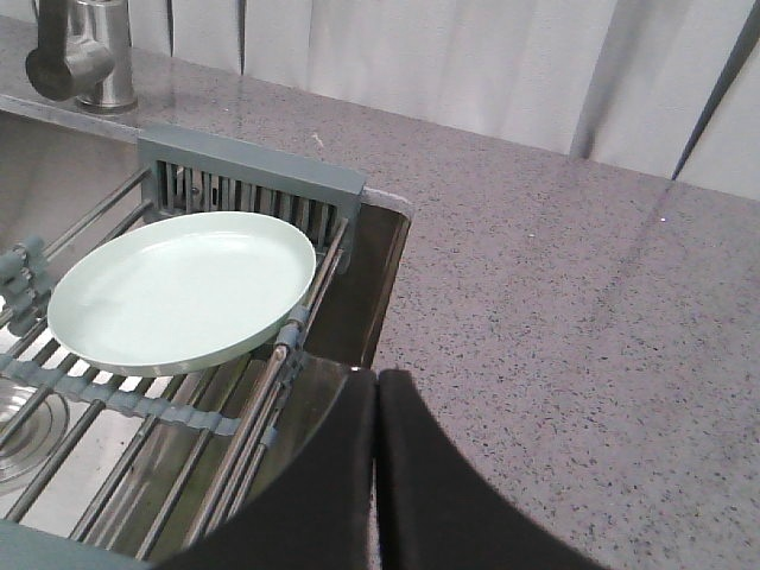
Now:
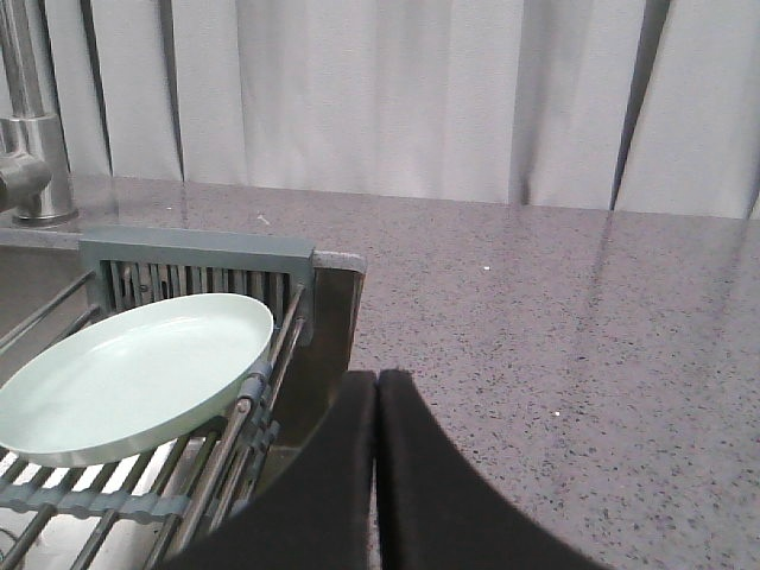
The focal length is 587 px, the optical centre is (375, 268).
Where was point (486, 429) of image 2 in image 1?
[499, 422]
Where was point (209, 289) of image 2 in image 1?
[257, 204]
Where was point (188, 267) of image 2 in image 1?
[239, 182]
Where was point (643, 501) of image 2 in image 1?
[627, 522]
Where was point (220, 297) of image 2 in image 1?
[266, 220]
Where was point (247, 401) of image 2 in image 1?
[284, 348]
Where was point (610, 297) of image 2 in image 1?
[648, 291]
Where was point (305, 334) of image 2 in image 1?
[343, 262]
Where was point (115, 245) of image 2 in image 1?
[172, 148]
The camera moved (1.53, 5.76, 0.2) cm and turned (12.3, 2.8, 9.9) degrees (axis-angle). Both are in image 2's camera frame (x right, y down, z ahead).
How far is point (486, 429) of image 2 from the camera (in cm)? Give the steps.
Match in image 1: (499, 422)
Lens distortion: small
With the camera's turn undone = (499, 422) rotated by (-12.3, -2.8, -9.9) degrees = (516, 540)
Disparity in y = 540 − 429 = 111 px
Pixels from centre = 540 − 268 = 272 px
Depth = (focal length × move down − pixels from centre × move ahead) / disparity = (587 × 5.76 − 272 × 0.2) / 111 = (3381.12 − 54.4) / 111 = 3326.72 / 111 = 30.0 cm
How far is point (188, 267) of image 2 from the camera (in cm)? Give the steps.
Match in image 1: (239, 182)
Lens distortion: small
With the camera's turn undone = (239, 182) rotated by (-12.3, -2.8, -9.9) degrees = (207, 335)
Disparity in y = 335 − 267 = 68 px
Pixels from centre = 335 − 268 = 67 px
Depth = (focal length × move down − pixels from centre × move ahead) / disparity = (587 × 5.76 − 67 × 0.2) / 68 = (3381.12 − 13.4) / 68 = 3367.72 / 68 = 49.5 cm
